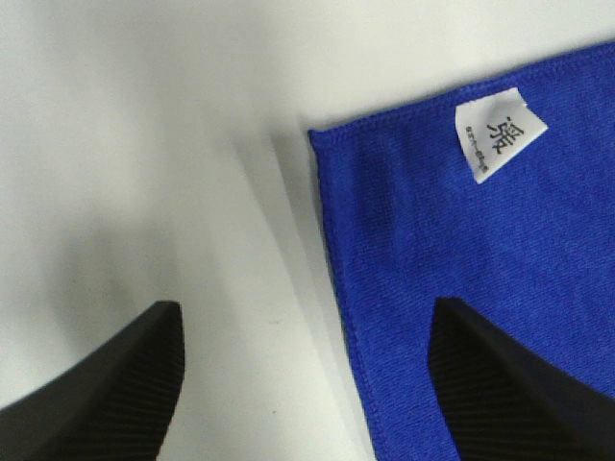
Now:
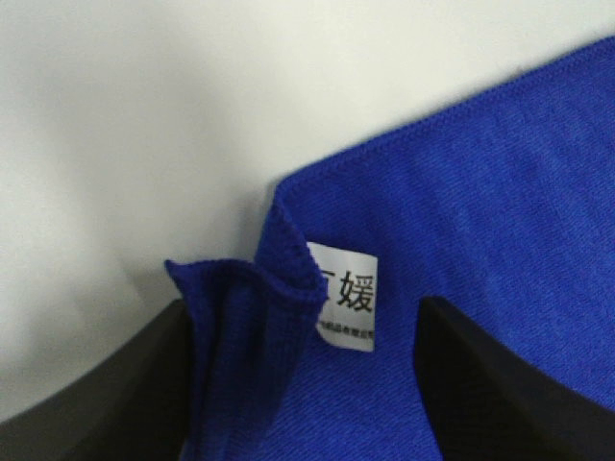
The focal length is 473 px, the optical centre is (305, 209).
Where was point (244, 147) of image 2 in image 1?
[510, 38]
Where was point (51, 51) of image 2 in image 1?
out of view
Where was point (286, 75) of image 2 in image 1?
out of view
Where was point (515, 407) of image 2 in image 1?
on the gripper
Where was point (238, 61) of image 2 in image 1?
out of view
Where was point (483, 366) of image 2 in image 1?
on the gripper
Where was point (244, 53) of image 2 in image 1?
out of view
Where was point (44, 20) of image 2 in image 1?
out of view
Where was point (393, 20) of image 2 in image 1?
out of view
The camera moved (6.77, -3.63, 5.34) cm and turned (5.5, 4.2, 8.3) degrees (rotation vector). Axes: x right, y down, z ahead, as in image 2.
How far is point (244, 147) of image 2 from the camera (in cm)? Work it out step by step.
Same point in image 1: (510, 38)
Lens distortion: small
Without the rotation = (510, 38) rotated by (-5.5, -4.2, -8.3) degrees = (443, 68)
Shift in x = 443 - 244 = 199 px
Pixels from centre = 443 - 305 = 138 px
Depth = (focal length * move right - pixels from centre * move ahead) / shift = (473 * 6.77 - 138 * 5.34) / 199 = (3202.21 - 736.92) / 199 = 2465.29 / 199 = 12.4 cm
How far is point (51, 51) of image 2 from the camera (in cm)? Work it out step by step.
Same point in image 1: out of view, so can't triangulate
Depth by eye: about 11.2 cm
